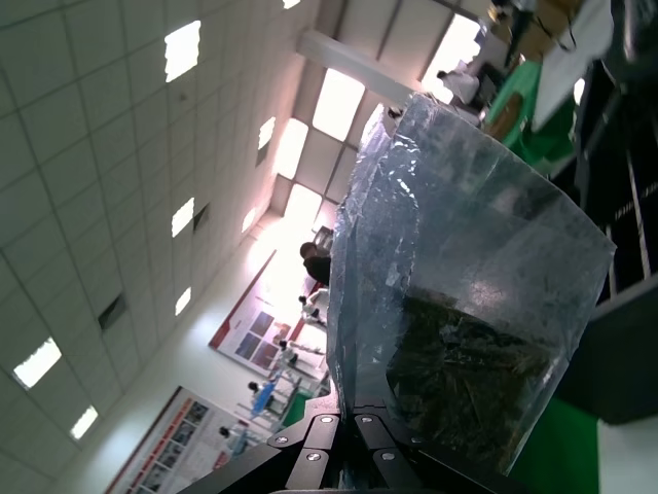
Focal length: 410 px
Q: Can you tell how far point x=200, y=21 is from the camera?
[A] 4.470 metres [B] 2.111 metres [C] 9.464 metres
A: A
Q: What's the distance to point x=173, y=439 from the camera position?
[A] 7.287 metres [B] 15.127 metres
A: A
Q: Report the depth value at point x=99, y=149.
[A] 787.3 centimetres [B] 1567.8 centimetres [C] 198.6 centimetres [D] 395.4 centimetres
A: D
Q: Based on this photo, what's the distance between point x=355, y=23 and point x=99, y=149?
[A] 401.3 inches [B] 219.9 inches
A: B
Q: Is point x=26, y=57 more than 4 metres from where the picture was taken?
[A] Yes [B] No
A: B
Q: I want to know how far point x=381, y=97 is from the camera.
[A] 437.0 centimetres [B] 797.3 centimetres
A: B
